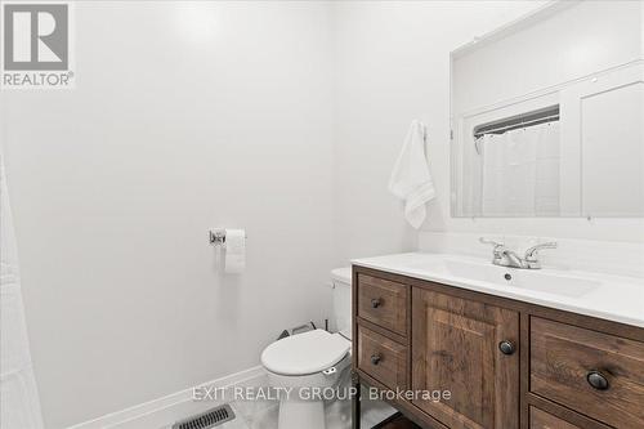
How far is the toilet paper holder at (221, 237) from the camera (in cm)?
164.7
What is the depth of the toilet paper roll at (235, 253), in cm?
162.1
